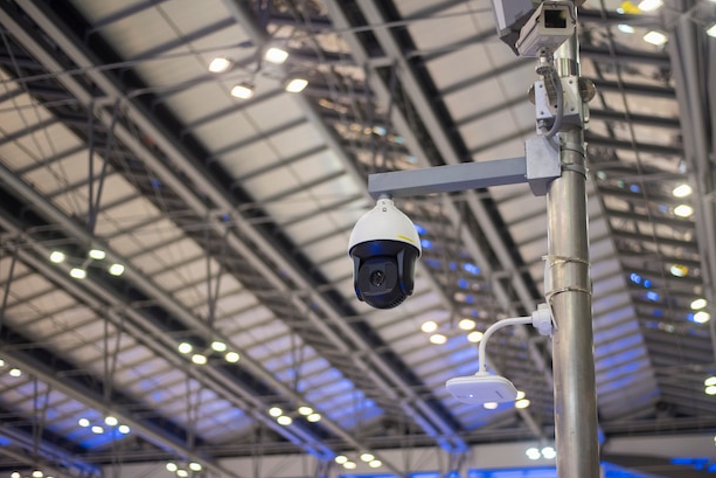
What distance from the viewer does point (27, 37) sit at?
20.3 m

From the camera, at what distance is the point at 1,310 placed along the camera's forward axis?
29930 millimetres

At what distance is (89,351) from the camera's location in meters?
37.5

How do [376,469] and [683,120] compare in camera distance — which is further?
[376,469]

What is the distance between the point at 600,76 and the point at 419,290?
1150cm

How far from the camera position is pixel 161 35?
2144 cm

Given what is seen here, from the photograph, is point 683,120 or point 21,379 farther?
point 21,379

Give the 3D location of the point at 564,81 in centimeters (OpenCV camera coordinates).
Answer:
(89, -68, 470)

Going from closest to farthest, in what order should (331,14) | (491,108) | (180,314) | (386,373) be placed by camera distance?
(331,14), (491,108), (180,314), (386,373)

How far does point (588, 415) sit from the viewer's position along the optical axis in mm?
4195

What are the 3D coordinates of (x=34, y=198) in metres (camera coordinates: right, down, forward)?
(-7.28, -0.92, 24.62)

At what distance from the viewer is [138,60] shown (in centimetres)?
2210

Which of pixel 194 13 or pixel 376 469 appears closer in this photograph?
pixel 194 13

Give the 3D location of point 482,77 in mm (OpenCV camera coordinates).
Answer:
(2678, -3454, 23474)

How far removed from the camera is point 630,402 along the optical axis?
145ft

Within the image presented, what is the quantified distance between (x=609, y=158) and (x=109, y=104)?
11993 millimetres

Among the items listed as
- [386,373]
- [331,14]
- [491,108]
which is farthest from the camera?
[386,373]

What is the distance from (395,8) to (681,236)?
1261cm

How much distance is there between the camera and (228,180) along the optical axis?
26.6m

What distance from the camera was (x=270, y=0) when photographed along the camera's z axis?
1936 cm

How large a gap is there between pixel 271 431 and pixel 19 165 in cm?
2399

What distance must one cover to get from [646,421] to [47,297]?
2437 cm

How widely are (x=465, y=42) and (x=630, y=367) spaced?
74.7ft
